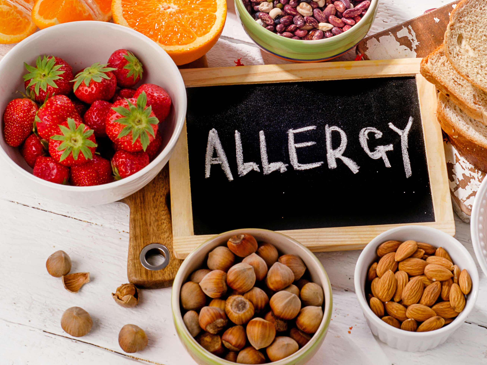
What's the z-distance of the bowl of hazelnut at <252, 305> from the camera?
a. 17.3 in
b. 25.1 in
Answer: b. 25.1 in
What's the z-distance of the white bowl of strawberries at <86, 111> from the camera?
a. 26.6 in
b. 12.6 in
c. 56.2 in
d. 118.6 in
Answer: a. 26.6 in
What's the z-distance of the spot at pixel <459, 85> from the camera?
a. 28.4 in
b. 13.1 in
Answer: a. 28.4 in
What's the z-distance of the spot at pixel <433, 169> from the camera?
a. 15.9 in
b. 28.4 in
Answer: b. 28.4 in
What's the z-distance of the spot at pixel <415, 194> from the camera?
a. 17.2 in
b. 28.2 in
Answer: b. 28.2 in
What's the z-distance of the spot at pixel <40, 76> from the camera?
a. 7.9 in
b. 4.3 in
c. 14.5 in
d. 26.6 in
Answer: d. 26.6 in
